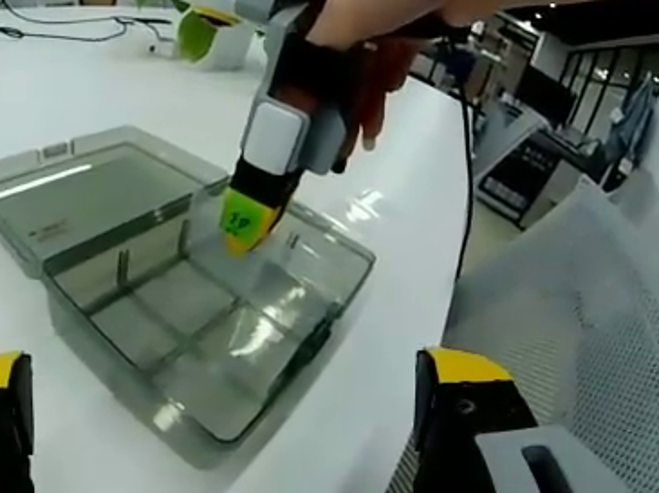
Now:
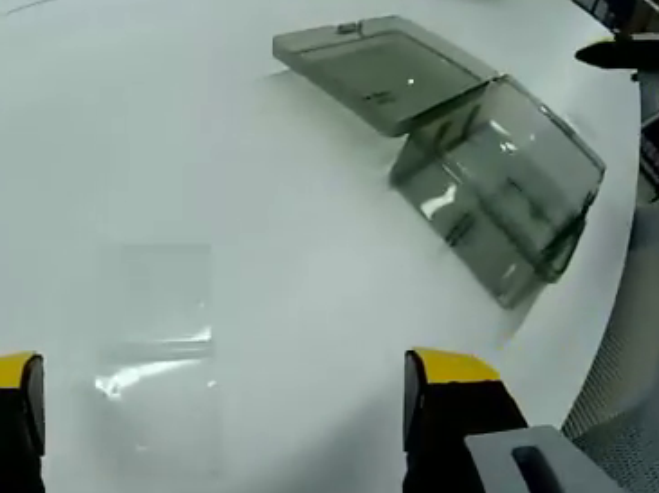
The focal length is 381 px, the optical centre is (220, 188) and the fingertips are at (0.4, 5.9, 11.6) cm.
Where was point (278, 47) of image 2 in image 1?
out of view
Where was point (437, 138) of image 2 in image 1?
[120, 270]
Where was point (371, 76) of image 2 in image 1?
[54, 206]
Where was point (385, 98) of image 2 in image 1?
[55, 231]
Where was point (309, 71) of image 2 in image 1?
out of view
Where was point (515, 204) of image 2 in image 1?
[236, 332]
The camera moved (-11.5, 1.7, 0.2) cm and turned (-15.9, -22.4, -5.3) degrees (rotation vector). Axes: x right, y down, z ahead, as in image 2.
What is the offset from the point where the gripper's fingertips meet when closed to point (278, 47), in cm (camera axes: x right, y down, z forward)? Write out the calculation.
Same point in image 1: out of view, so can't triangulate
Estimated depth ≈ 24.7 cm
Right of the camera ≈ 4.0 cm
Down from the camera ≈ -9.7 cm
From the fingertips = (right, down, depth) - fingertips = (4.0, -9.7, 24.7) - (0.4, 5.9, 11.6) = (3.6, -15.6, 13.1) cm
Is that point where the fingertips would close? no
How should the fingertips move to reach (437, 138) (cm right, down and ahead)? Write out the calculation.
Same point in image 1: (120, 270)
Lens distortion: too large to triangulate
Estimated depth ≈ 21.9 cm
Right of the camera ≈ 14.2 cm
Down from the camera ≈ -3.3 cm
From the fingertips = (right, down, depth) - fingertips = (14.2, -3.3, 21.9) - (0.4, 5.9, 11.6) = (13.8, -9.2, 10.3) cm
Is that point where the fingertips would close? no
